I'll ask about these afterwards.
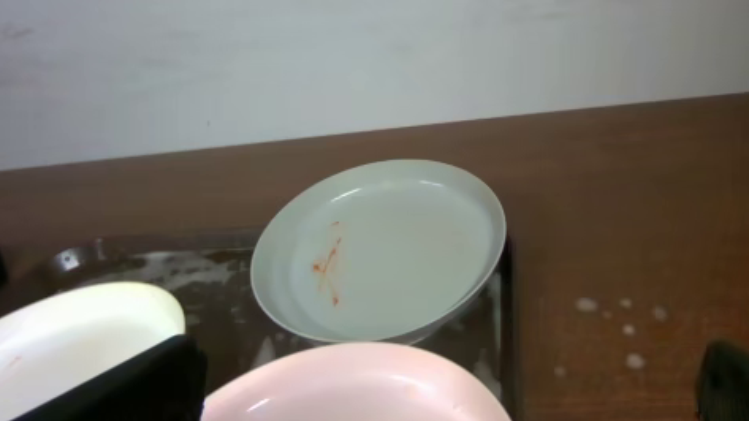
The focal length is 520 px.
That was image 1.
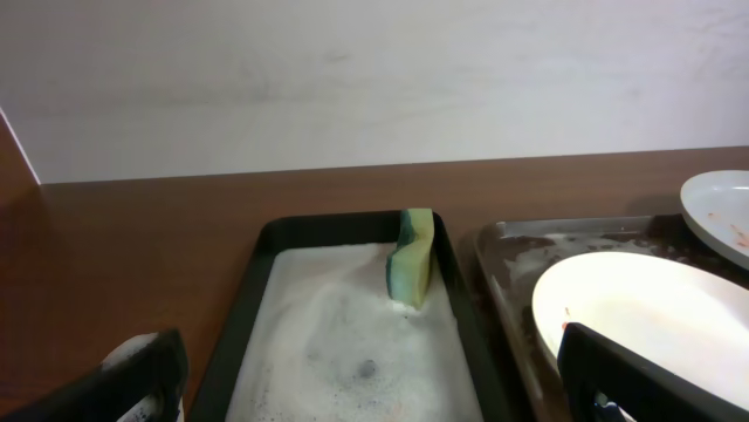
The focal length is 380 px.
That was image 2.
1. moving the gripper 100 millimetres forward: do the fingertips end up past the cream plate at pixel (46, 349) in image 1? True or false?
false
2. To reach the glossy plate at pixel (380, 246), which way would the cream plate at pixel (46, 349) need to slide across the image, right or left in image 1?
right
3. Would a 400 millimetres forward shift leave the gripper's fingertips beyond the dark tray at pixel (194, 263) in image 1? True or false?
true
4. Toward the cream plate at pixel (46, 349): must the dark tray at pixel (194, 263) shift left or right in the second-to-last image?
left
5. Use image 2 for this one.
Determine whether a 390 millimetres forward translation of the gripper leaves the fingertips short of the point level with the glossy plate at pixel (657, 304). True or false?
false
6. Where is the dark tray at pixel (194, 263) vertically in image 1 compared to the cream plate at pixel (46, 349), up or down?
up
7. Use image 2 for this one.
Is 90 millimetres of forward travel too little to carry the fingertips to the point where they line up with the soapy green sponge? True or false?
true
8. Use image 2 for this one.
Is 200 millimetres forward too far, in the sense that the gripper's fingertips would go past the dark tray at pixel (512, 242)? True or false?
false
